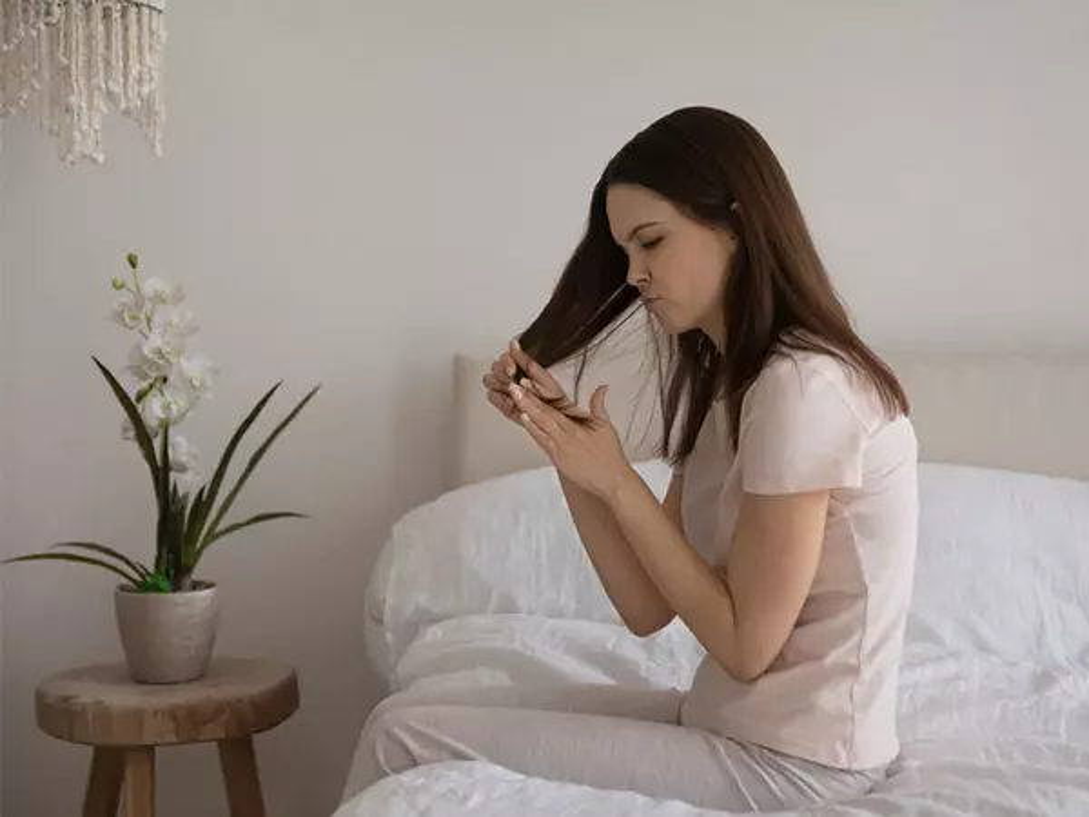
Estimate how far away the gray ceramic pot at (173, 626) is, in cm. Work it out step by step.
Endpoints: (115, 614), (219, 614)
True size: about 15.1 cm
Size in the image = 219 - 115 = 104 px
Focal length: about 1420 px
Depth = focal length * true size / size in the image = 1420 * 15.1 / 104 = 206.2 cm
